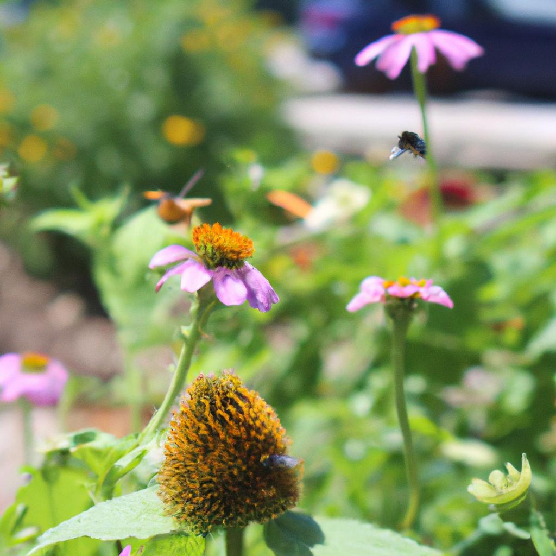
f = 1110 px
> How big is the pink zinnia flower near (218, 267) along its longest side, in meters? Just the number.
0.04
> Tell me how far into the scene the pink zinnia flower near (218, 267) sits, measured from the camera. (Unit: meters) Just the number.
0.39
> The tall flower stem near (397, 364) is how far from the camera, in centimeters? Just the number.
44
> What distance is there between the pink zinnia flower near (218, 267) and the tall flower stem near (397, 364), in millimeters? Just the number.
92
